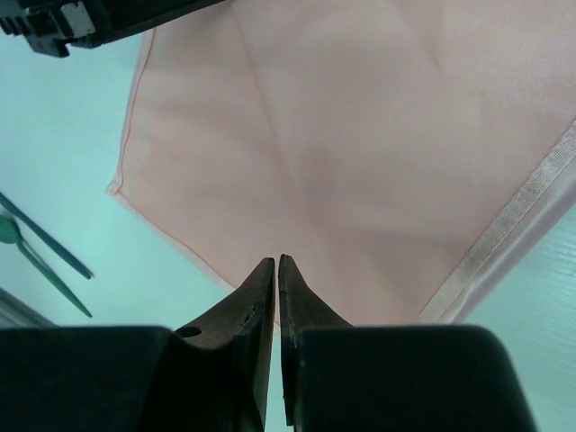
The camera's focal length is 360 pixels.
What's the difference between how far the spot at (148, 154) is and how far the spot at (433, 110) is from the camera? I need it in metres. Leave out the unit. 0.104
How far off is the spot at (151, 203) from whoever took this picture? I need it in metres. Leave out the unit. 0.277
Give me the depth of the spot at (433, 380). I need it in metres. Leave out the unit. 0.031
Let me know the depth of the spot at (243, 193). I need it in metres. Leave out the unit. 0.227
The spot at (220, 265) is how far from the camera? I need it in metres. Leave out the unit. 0.258
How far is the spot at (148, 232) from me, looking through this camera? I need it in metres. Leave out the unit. 0.292
